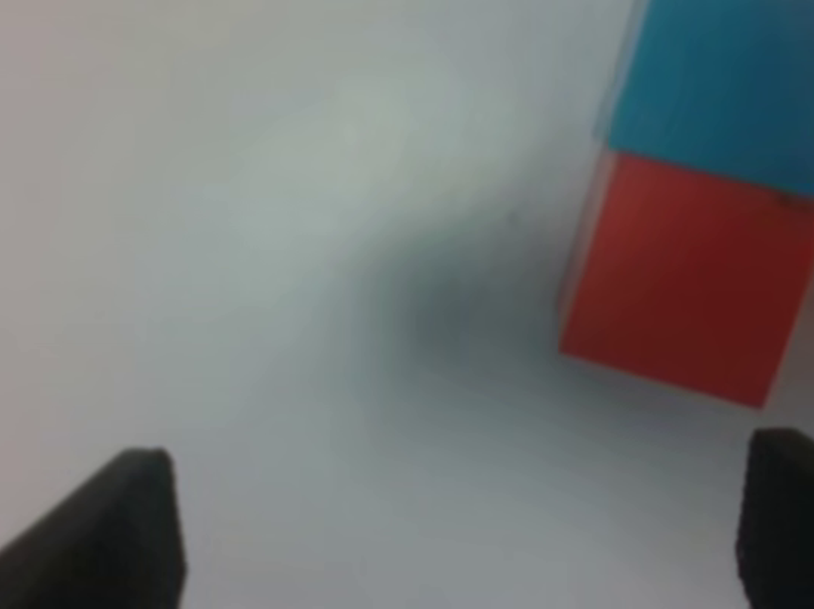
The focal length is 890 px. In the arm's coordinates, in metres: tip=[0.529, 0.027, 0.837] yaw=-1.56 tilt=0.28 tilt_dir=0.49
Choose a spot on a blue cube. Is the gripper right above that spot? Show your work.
Blue cube: at (743, 61)
Going straight down, the gripper lands at: (488, 330)
Gap right in the picture ≈ 0.048 m
Gap up in the picture ≈ 0.059 m
Picture right, in the arm's axes = (cos(yaw), sin(yaw)) = (cos(-1.56), sin(-1.56)) = (0.011, -1.000)
Picture up, in the arm's axes = (-sin(yaw), cos(yaw)) = (1.000, 0.011)
Move = gap right × picture right + gap up × picture up = 0.048 × (0.011, -1.000) + 0.059 × (1.000, 0.011) = (0.060, -0.047) m
New position = tip + move = (0.529, 0.027) + (0.060, -0.047) = (0.589, -0.020) m
Length of the move = √(0.060² + (-0.047)²) = 0.076 m
Lined up (within 0.02 m)? 0.076 ≥ 0.02, so no
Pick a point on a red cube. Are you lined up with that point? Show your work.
Red cube: at (685, 277)
Going straight down, the gripper lands at: (488, 330)
Gap right in the picture ≈ 0.039 m
Gap up in the picture ≈ 0.021 m
Picture right, in the arm's axes = (cos(yaw), sin(yaw)) = (cos(-1.56), sin(-1.56)) = (0.011, -1.000)
Picture up, in the arm's axes = (-sin(yaw), cos(yaw)) = (1.000, 0.011)
Move = gap right × picture right + gap up × picture up = 0.039 × (0.011, -1.000) + 0.021 × (1.000, 0.011) = (0.021, -0.039) m
New position = tip + move = (0.529, 0.027) + (0.021, -0.039) = (0.550, -0.012) m
Length of the move = √(0.021² + (-0.039)²) = 0.044 m
Lined up (within 0.02 m)? 0.044 ≥ 0.02, so no
